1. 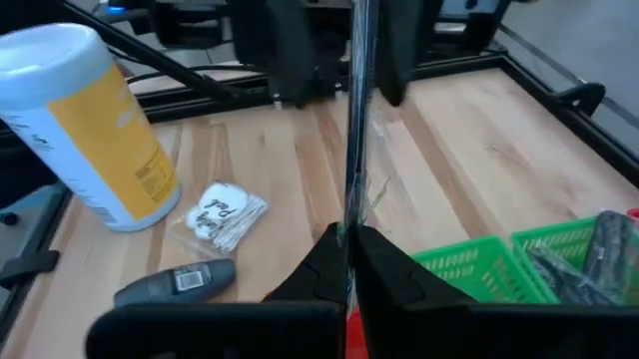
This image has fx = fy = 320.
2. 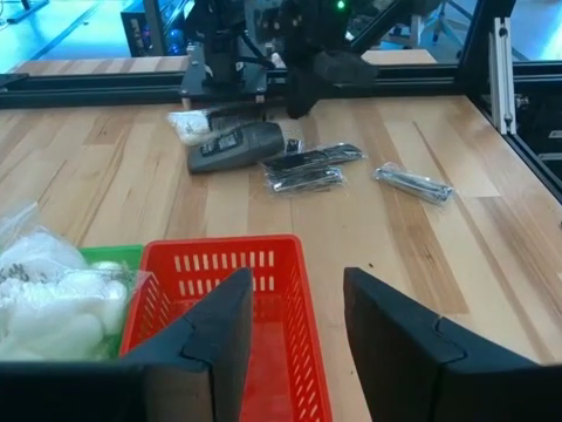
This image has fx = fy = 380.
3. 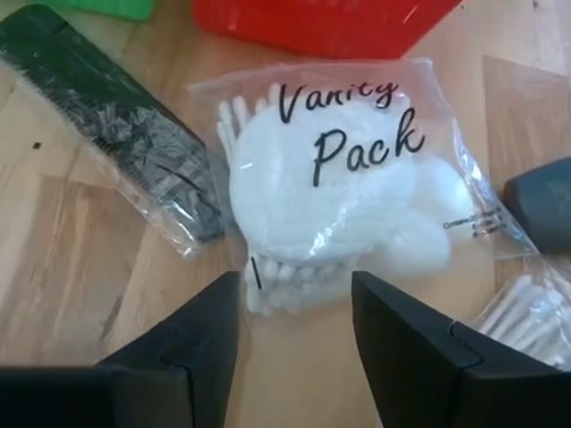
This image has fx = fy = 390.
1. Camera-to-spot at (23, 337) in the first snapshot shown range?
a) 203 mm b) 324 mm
b) 324 mm
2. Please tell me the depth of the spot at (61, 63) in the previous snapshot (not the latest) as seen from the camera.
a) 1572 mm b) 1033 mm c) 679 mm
c) 679 mm
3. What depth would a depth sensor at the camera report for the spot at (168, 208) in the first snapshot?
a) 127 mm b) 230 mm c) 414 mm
c) 414 mm
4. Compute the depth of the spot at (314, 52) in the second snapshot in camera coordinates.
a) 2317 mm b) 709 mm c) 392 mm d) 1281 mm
c) 392 mm
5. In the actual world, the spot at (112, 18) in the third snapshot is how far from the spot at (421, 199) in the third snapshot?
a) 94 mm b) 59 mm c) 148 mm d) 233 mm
c) 148 mm
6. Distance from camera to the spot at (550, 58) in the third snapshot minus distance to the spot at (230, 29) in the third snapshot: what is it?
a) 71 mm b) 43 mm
b) 43 mm
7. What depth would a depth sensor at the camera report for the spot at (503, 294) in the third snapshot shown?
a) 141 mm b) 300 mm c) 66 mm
a) 141 mm
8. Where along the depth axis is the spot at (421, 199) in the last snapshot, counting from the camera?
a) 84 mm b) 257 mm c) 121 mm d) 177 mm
c) 121 mm
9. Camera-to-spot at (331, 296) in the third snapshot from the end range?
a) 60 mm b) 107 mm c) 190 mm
a) 60 mm
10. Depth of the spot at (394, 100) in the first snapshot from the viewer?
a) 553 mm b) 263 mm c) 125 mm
c) 125 mm
